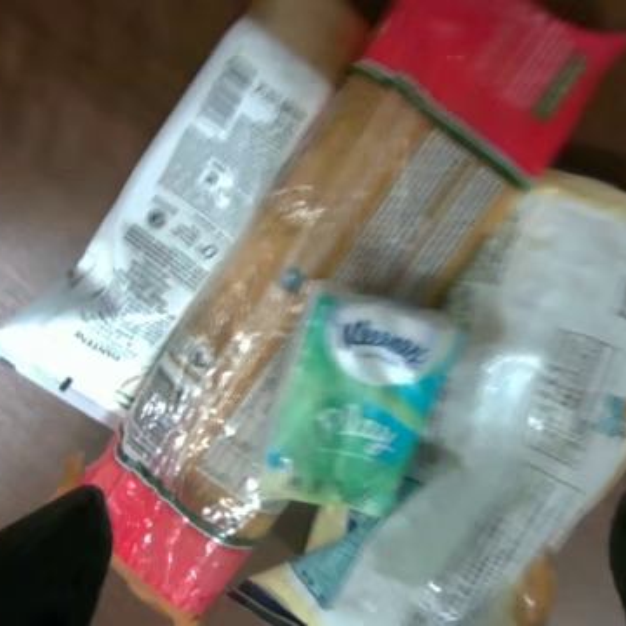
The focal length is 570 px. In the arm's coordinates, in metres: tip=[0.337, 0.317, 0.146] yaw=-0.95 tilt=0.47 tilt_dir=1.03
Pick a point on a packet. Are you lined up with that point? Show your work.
Packet: pixel (376, 348)
Going straight down, the gripper lands at: (416, 415)
Offset right in the image ≈ -0.012 m
Offset up in the image ≈ 0.023 m
Image right, in the arm's axes = (cos(yaw), sin(yaw)) = (cos(-0.95), sin(-0.95)) = (0.582, -0.813)
Image up, in the arm's axes = (-sin(yaw), cos(yaw)) = (0.813, 0.582)
Move = offset right × image right + offset up × image up = -0.012 × (0.582, -0.813) + 0.023 × (0.813, 0.582) = (0.012, 0.023) m
Goal = tip + move = (0.337, 0.317) + (0.012, 0.023) = (0.349, 0.340) m
Length of the move = √(0.012² + 0.023²) = 0.026 m
Lined up (within 0.02 m)? 0.026 ≥ 0.02, so no
